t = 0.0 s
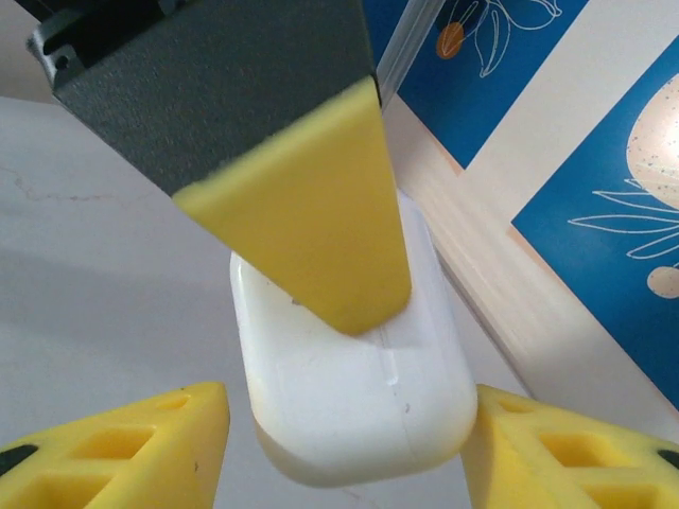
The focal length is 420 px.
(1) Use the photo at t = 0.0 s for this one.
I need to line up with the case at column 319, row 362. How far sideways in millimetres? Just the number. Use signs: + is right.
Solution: -5
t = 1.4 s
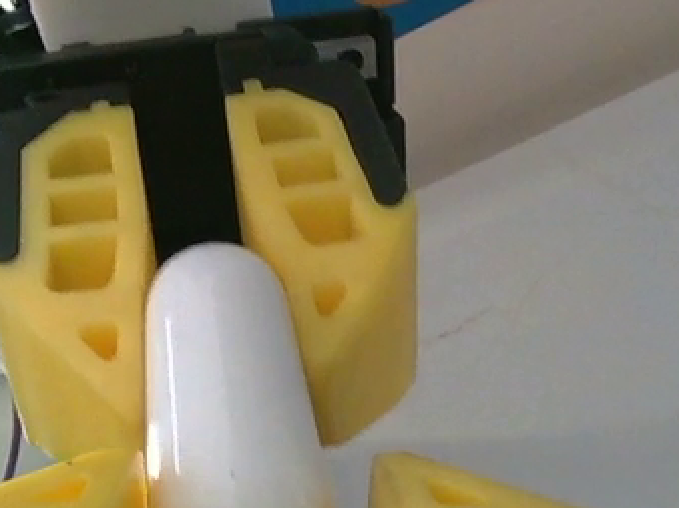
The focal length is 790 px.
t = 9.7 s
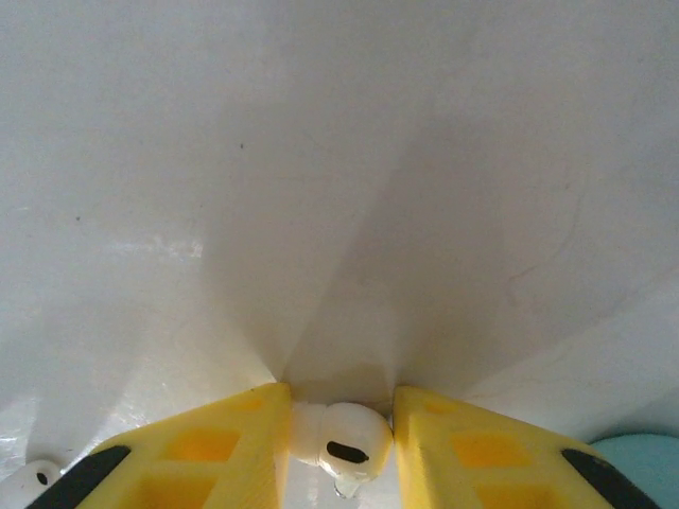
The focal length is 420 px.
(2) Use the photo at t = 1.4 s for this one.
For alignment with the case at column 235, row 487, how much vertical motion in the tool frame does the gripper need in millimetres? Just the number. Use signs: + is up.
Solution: +12
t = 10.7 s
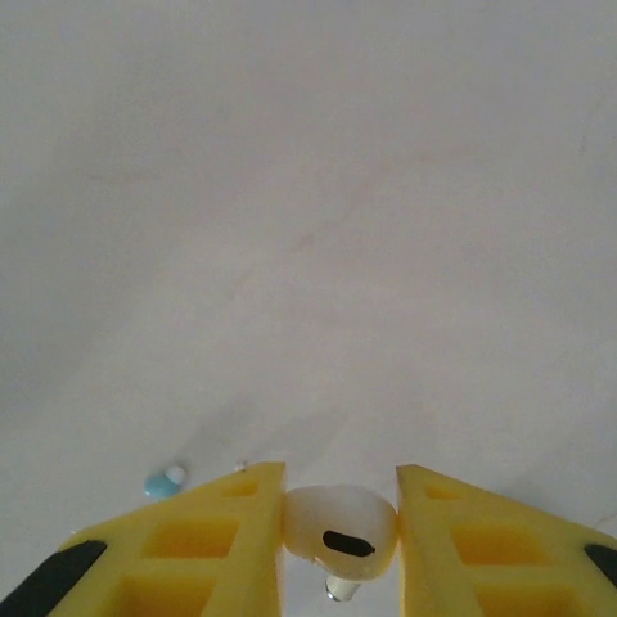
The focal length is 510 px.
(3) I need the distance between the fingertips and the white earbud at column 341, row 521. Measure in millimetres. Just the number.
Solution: 11
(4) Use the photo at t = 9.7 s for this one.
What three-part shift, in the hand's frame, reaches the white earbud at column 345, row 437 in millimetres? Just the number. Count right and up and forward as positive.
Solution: +0, +0, -9
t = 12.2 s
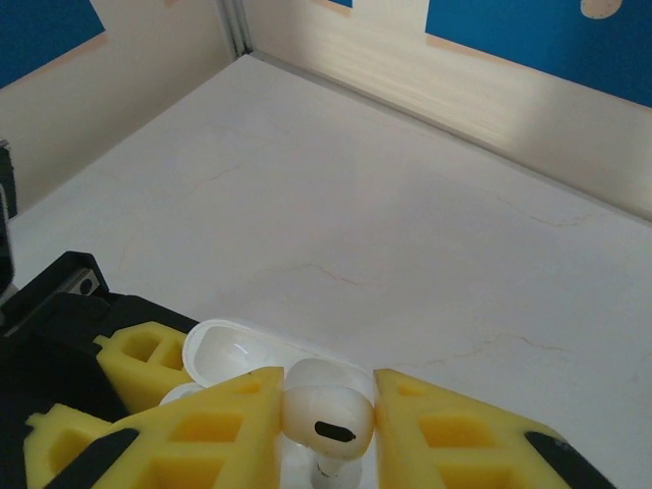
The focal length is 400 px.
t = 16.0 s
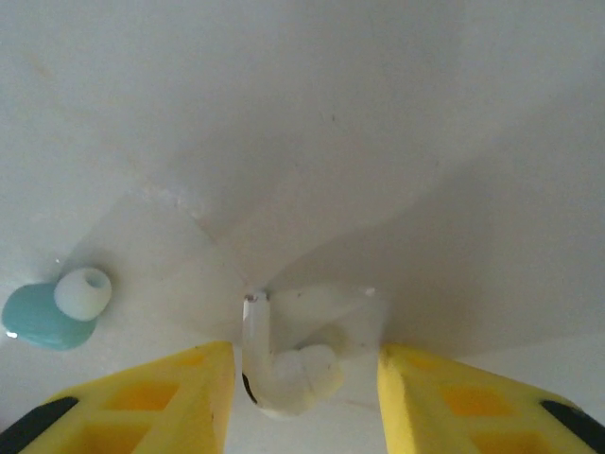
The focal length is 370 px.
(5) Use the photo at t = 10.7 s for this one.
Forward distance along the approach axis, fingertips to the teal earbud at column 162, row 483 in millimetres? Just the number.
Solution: 171
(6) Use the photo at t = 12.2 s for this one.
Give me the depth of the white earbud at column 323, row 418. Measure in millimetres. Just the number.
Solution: 81
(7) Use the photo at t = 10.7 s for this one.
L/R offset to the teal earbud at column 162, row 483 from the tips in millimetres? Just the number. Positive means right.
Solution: -116
